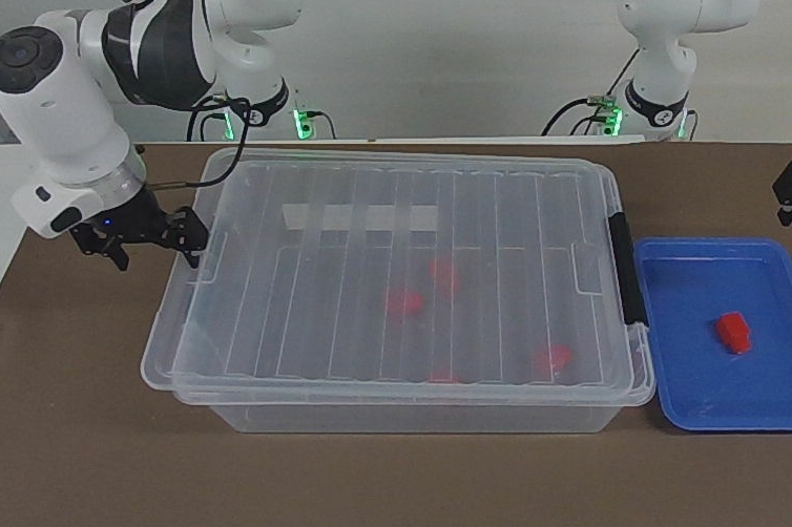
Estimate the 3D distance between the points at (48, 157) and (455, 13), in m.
1.287
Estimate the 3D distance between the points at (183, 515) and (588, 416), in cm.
56.2
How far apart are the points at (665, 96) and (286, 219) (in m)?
0.794
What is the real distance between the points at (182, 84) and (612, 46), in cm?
144.0
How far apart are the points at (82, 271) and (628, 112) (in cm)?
106.8
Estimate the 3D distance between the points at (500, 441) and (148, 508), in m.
0.474
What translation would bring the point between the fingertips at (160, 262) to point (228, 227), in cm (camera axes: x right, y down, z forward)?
7.6, -5.0, 4.0
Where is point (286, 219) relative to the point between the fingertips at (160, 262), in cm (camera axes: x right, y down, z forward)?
15.4, -6.1, 5.0
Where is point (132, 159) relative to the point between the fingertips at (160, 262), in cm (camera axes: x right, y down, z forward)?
5.1, -10.9, -17.2
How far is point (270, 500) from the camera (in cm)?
85.4
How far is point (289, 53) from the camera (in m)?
1.789
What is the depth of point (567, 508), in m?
0.856
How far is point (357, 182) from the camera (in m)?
0.948
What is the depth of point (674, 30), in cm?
114.7
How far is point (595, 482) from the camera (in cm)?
87.4
